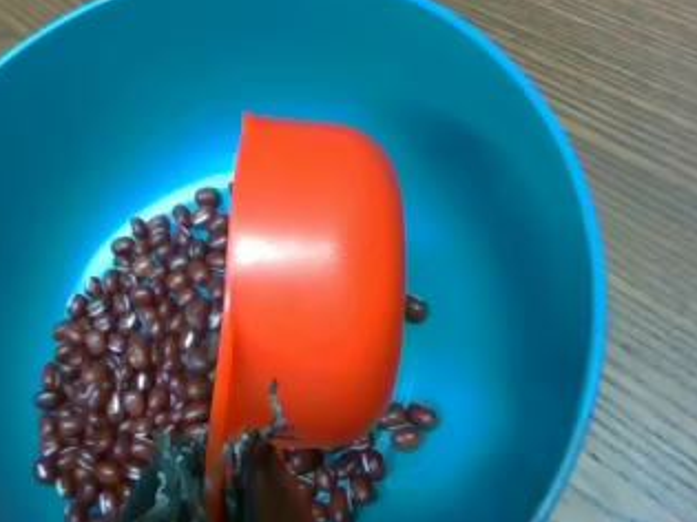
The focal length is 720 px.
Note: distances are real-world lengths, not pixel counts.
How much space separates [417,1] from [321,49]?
0.036 meters

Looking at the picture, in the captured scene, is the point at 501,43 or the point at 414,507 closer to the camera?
the point at 414,507

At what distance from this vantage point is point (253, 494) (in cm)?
7.6

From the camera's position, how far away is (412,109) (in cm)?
19.1

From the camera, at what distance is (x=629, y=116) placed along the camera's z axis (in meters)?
0.267

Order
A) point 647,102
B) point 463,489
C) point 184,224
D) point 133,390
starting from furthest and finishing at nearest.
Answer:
point 647,102, point 184,224, point 133,390, point 463,489

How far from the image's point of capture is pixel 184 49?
0.643ft

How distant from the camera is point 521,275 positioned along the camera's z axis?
17.2 centimetres

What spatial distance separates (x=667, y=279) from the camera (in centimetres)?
24.2

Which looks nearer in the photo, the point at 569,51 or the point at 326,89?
the point at 326,89

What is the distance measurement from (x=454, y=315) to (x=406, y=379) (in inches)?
0.84

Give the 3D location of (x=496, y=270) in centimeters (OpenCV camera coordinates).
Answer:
(3.5, 0.2, 18.5)

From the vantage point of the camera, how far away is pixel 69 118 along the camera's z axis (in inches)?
7.84

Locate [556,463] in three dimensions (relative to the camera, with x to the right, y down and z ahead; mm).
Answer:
(33, 33, 126)

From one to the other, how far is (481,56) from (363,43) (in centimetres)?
3.8

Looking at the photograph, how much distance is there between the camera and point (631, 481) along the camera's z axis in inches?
8.65

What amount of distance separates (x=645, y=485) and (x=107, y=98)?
7.40 inches

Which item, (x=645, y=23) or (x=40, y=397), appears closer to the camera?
(x=40, y=397)

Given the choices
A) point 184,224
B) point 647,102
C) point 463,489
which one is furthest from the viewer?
point 647,102

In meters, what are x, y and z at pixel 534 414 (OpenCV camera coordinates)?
(0.036, 0.031, 0.155)

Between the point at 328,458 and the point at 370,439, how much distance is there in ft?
0.039

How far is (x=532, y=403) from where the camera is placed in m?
0.159
